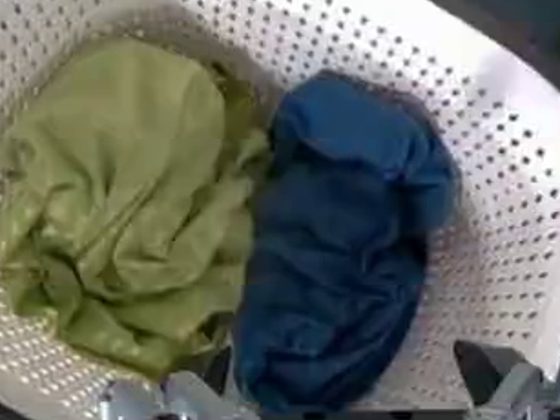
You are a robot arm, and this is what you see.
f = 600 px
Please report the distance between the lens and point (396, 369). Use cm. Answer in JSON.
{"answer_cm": 45.6}
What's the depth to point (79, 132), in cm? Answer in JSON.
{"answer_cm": 42.4}
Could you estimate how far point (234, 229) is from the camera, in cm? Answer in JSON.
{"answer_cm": 46.3}
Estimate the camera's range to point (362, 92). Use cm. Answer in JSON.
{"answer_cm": 44.9}
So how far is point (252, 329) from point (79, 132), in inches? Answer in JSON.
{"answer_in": 7.2}
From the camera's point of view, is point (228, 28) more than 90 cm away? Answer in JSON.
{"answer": false}
